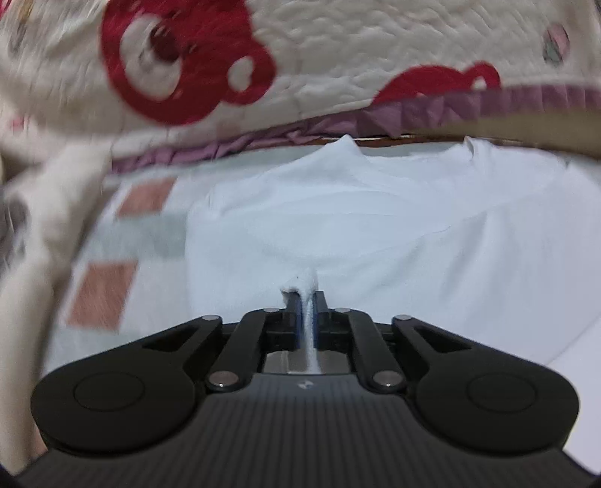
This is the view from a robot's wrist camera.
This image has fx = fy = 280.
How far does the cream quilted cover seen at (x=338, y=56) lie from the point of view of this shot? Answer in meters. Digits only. 0.269
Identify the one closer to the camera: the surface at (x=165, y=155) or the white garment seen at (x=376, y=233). white garment seen at (x=376, y=233)
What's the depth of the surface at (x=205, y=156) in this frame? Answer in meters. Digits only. 0.326
